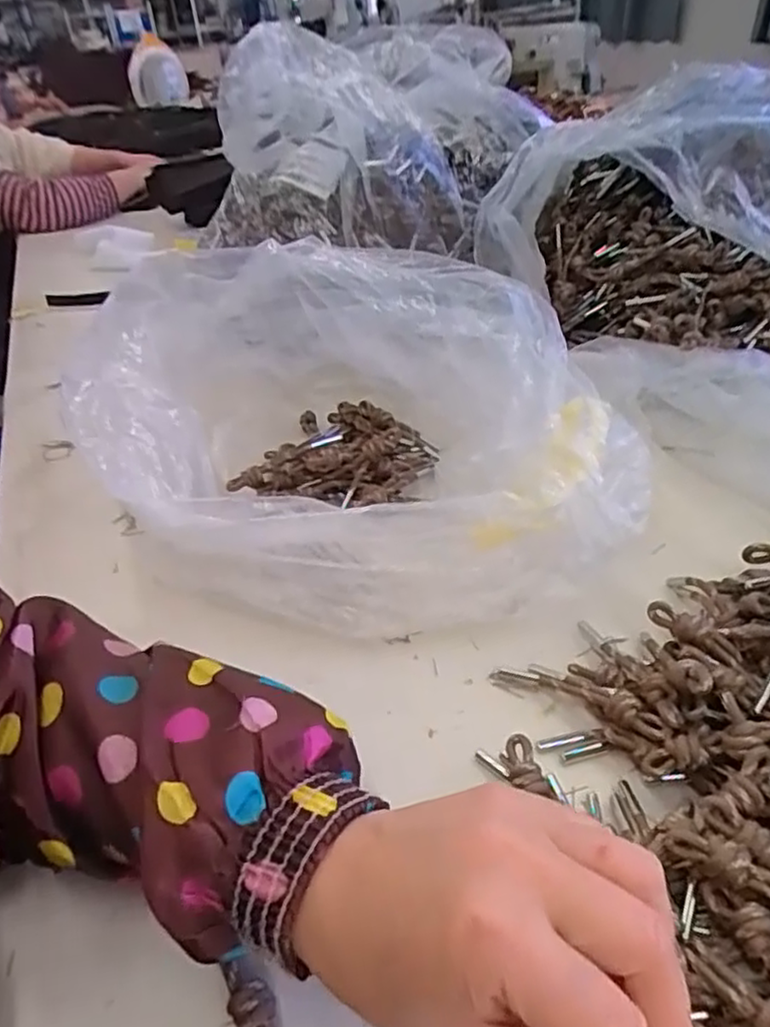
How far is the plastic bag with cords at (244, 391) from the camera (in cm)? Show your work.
Edge pixels: (66, 413), (651, 469)
Physical size ≈ 40.7 cm
Apparent size = √((651 − 66)² + (469 − 413)²) = 588 px
Focal length ≈ 680 px
Distance = focal length × physical size / apparent size = 680 × 40.7 / 588 = 47.1 cm
